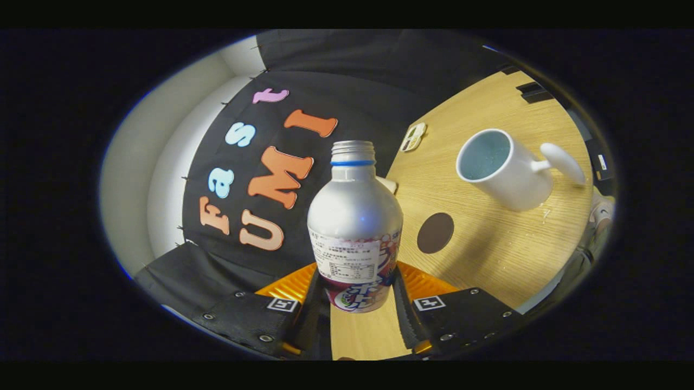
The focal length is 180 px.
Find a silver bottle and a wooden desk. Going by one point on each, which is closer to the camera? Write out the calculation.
Silver bottle: at (355, 221), depth ≈ 9.0 cm
Wooden desk: at (488, 248), depth ≈ 13.9 cm
Depths: 9.0 < 13.9
Closer to the camera: silver bottle
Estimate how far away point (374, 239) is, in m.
0.091
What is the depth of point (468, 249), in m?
0.166
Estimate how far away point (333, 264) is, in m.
0.101
